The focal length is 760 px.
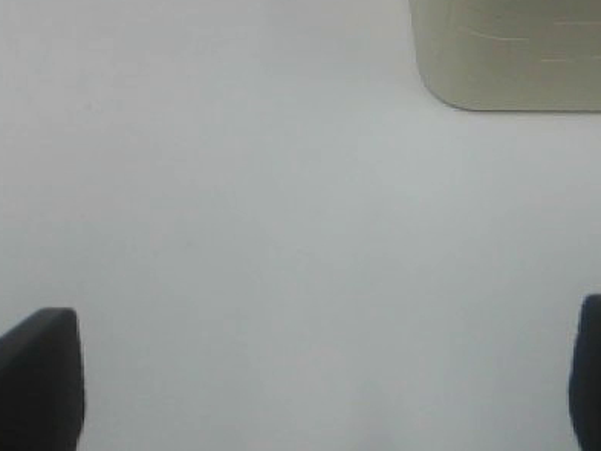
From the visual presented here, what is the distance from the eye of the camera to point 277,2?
46.9cm

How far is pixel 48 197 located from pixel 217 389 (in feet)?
0.447

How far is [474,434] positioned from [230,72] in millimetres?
236

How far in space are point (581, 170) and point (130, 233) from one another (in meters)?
0.240

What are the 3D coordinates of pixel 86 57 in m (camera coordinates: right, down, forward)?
(-0.125, -0.099, 0.446)

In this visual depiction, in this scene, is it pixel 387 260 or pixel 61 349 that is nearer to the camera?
pixel 61 349

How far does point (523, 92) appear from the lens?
401mm

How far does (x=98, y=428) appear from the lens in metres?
0.344

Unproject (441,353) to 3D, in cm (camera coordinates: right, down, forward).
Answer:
(6.5, 5.9, 36.0)

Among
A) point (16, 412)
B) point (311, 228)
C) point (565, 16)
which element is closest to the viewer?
point (16, 412)

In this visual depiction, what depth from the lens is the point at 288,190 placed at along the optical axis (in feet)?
1.321

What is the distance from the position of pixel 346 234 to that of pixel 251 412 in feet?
0.325

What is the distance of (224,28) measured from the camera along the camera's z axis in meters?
0.458

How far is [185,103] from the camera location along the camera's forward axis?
43.0 centimetres

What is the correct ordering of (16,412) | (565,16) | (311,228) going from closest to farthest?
(16,412) → (565,16) → (311,228)

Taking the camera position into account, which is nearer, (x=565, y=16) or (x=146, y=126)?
(x=565, y=16)

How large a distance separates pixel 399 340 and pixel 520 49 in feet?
0.497

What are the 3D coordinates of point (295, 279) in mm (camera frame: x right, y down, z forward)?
(-2, 26, 378)

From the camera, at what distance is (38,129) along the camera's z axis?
1.382 ft

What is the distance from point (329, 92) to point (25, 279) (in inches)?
7.44

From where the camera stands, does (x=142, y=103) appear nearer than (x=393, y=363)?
No

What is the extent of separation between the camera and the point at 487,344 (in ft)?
1.189

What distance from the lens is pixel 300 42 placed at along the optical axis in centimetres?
45.3
